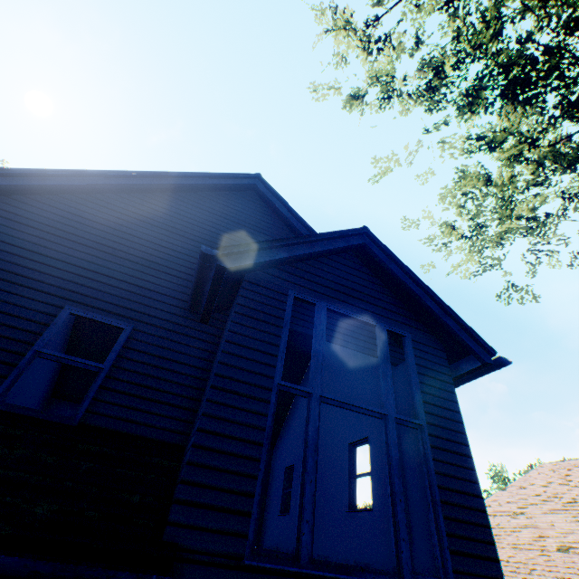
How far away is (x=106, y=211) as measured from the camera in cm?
601

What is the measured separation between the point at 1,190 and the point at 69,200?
3.21 feet

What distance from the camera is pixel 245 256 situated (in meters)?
4.41

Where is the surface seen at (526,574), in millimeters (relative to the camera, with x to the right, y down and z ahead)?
(7018, 8408, 8555)

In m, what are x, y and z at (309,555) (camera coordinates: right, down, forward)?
(0.21, 2.73, 2.98)

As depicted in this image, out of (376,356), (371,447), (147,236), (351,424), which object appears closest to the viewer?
(147,236)

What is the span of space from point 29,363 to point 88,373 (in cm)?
965

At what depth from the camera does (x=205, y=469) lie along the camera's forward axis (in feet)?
10.1

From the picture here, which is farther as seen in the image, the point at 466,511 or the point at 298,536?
the point at 466,511

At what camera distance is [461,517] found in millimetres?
3820

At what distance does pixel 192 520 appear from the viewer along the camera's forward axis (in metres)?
2.80

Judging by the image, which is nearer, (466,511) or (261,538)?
(466,511)

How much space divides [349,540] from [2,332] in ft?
26.7

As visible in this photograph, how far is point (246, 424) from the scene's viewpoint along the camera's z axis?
3.50m

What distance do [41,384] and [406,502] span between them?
41.3 ft

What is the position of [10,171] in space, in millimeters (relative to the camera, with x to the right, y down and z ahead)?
(-4930, -2085, 5113)

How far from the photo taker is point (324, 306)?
16.8 feet

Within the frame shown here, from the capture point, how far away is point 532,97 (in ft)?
20.7

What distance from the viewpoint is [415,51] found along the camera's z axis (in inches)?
363

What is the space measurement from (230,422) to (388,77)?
34.4 ft

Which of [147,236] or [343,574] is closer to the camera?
[343,574]

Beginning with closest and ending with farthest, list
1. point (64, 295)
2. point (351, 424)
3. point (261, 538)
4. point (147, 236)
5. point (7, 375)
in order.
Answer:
point (7, 375), point (64, 295), point (147, 236), point (351, 424), point (261, 538)

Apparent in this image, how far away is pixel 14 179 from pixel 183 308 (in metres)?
3.72
